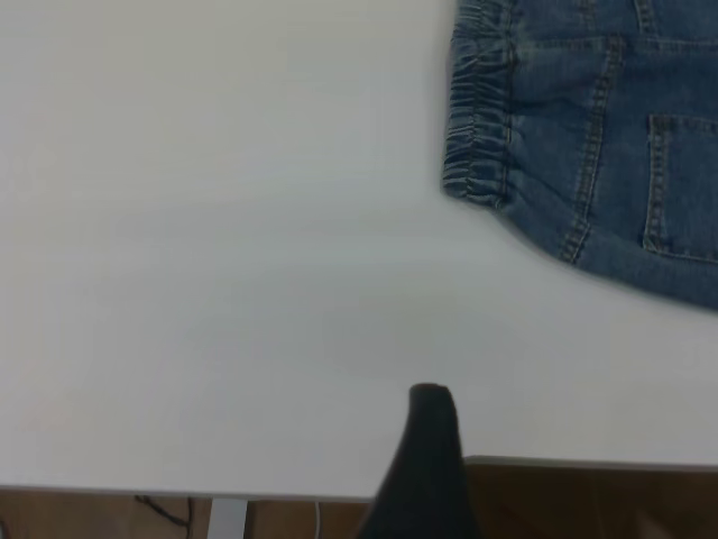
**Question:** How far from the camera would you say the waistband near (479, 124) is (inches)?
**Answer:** 18.3

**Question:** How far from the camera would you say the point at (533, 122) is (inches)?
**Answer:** 18.3

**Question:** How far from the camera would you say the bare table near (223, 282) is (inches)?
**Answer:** 16.8

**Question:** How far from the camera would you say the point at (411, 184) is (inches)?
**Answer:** 18.3

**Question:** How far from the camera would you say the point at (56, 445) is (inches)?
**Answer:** 14.7

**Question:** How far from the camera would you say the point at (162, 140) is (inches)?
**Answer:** 19.3

